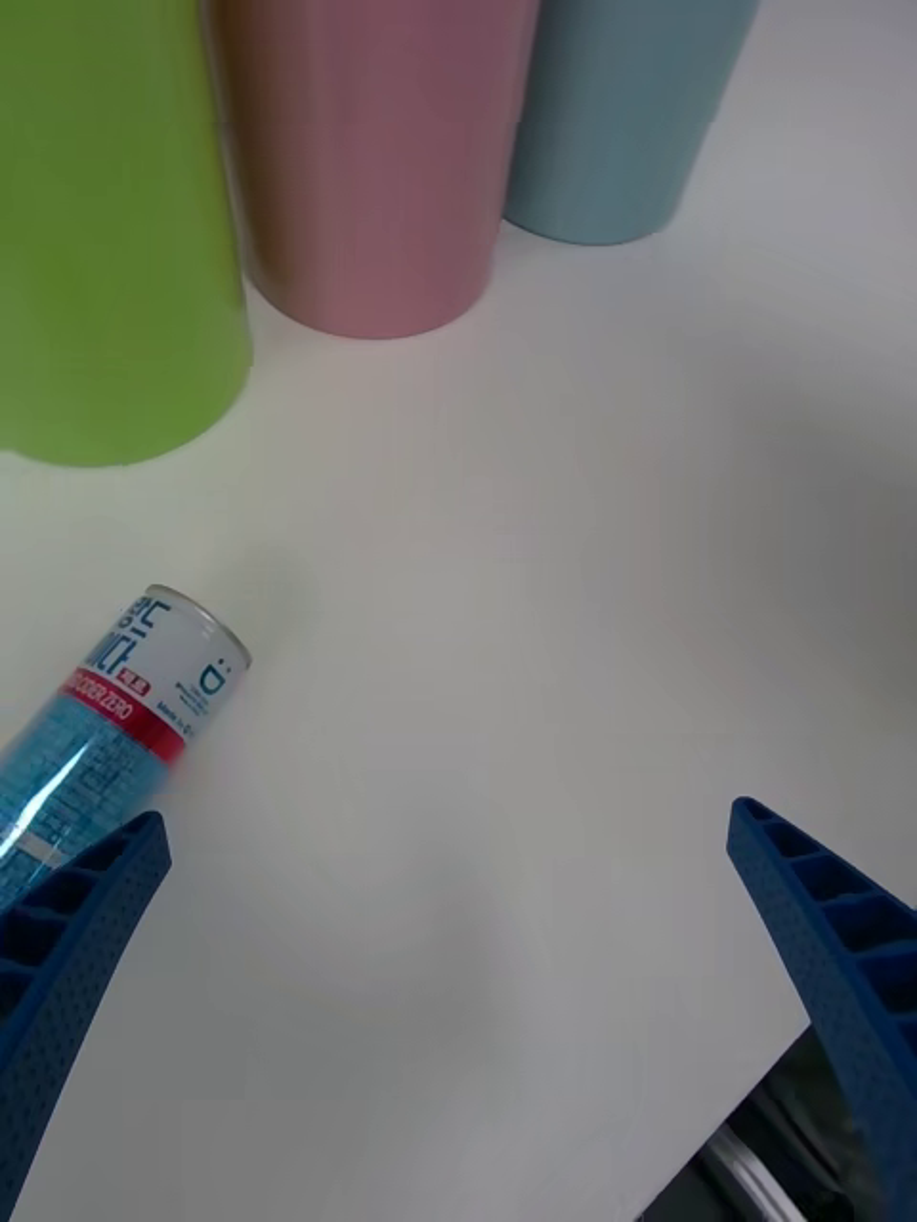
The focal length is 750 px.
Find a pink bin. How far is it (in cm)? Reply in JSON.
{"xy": [363, 167], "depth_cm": 32.4}
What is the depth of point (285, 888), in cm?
27.0
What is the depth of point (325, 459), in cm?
36.8
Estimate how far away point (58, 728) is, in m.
0.252
